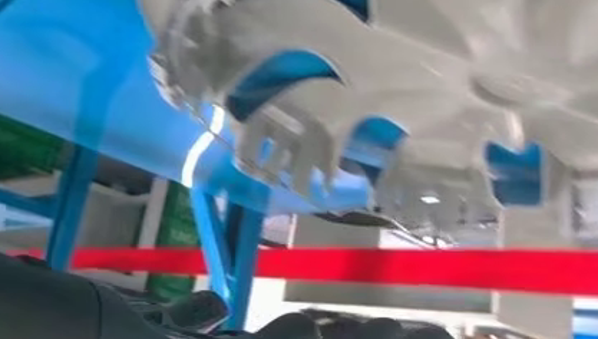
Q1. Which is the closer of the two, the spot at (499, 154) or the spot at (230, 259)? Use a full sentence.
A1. When the spot at (499, 154) and the spot at (230, 259) are compared by distance to the camera, the closer is the spot at (499, 154).

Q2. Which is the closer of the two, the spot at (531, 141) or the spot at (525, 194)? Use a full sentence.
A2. When the spot at (531, 141) and the spot at (525, 194) are compared by distance to the camera, the closer is the spot at (531, 141).

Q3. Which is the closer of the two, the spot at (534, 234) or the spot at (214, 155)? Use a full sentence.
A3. When the spot at (534, 234) and the spot at (214, 155) are compared by distance to the camera, the closer is the spot at (534, 234).

